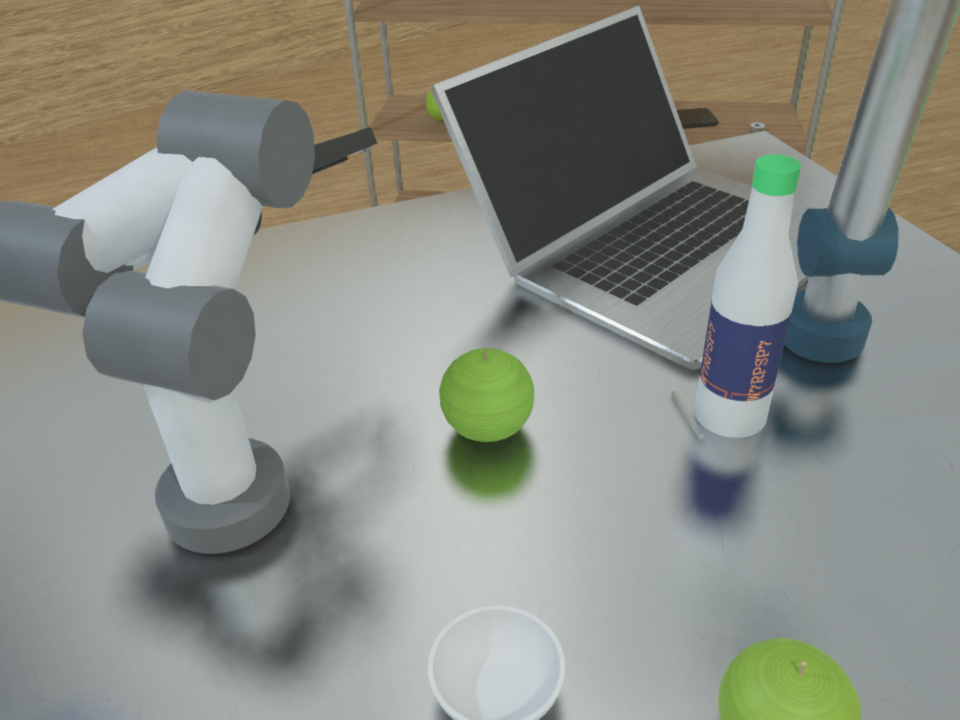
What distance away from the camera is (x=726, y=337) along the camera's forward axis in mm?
651

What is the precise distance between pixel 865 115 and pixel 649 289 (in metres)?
0.27

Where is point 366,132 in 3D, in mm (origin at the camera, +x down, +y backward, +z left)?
(-196, -728, 98)

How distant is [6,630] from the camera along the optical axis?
582 mm

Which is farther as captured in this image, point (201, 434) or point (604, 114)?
point (604, 114)

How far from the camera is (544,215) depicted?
920mm

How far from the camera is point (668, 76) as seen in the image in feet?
11.91

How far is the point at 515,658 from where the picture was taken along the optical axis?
21.46 inches

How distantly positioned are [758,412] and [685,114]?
106.2cm

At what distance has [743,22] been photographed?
1.39 m

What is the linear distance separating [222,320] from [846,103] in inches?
132.36

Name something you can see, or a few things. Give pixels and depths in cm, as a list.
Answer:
- bowl [496,665]: 54.3 cm
- bottle [751,308]: 62.5 cm

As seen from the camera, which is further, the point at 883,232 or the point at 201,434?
the point at 883,232

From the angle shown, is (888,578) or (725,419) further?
(725,419)

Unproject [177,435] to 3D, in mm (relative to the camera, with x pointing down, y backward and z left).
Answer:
(52, -579, 207)

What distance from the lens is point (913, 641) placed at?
549 mm

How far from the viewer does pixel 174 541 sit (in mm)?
633

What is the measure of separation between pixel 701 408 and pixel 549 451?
13.4 centimetres
